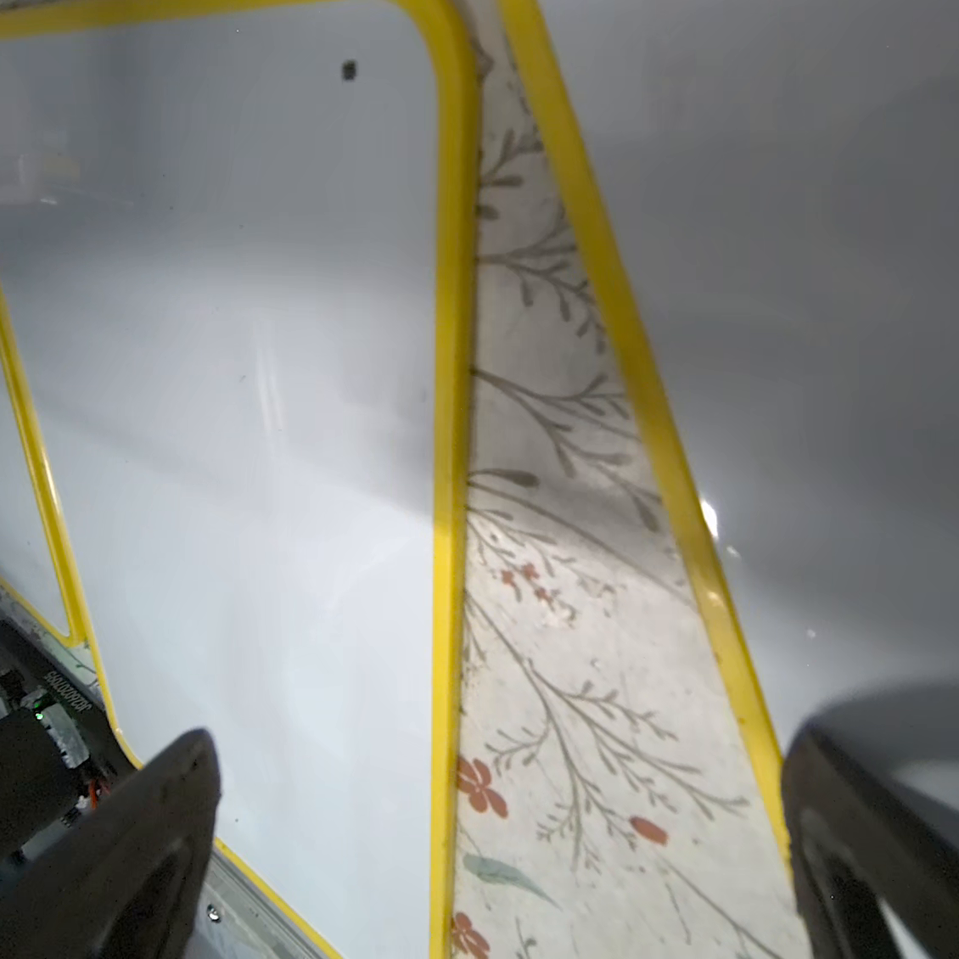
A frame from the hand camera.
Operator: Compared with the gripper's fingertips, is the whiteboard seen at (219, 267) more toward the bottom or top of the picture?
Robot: top
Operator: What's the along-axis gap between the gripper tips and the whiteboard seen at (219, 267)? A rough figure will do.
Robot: 8 centimeters
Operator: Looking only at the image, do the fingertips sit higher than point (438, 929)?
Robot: yes
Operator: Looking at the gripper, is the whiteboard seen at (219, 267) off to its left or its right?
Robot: left
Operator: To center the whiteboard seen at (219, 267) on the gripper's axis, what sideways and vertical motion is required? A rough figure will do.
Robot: left: 7 centimeters and up: 6 centimeters
